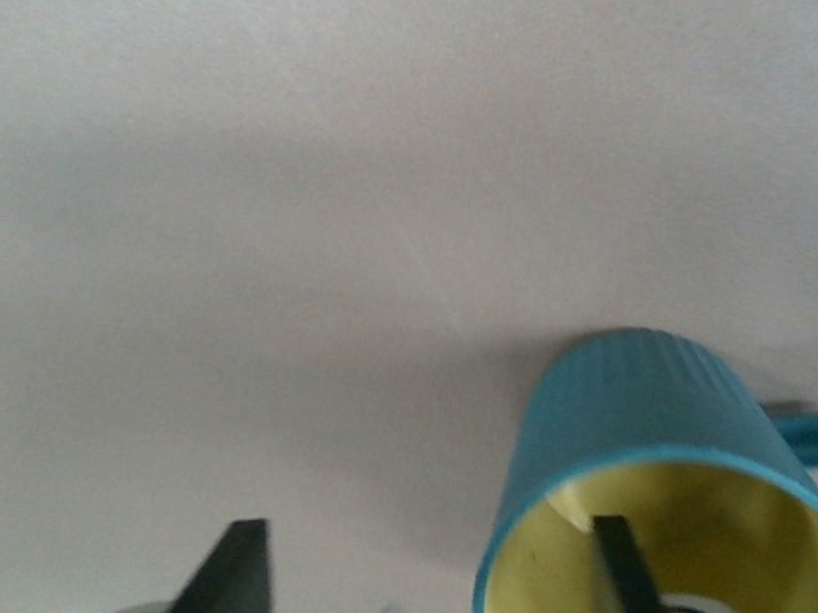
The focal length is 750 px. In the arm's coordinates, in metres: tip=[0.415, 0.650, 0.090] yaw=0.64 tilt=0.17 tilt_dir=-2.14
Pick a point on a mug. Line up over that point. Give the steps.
Mug: at (644, 429)
Spot straight below the gripper: (487, 405)
Gap right in the image ≈ 0.045 m
Gap up in the image ≈ 0.024 m, ignoring height (the point only appears below the landing spot because of the viewpoint)
Image right, in the arm's axes = (cos(yaw), sin(yaw)) = (cos(0.64), sin(0.64)) = (0.802, 0.597)
Image up, in the arm's axes = (-sin(yaw), cos(yaw)) = (-0.597, 0.802)
Move = gap right × image right + gap up × image up = 0.045 × (0.802, 0.597) + 0.024 × (-0.597, 0.802) = (0.022, 0.046) m
New position = tip + move = (0.415, 0.650) + (0.022, 0.046) = (0.437, 0.696) m
Distance to move = √(0.022² + 0.046²) = 0.051 m
Lined up to begin with (within 0.02 m)? 0.051 ≥ 0.02, so no
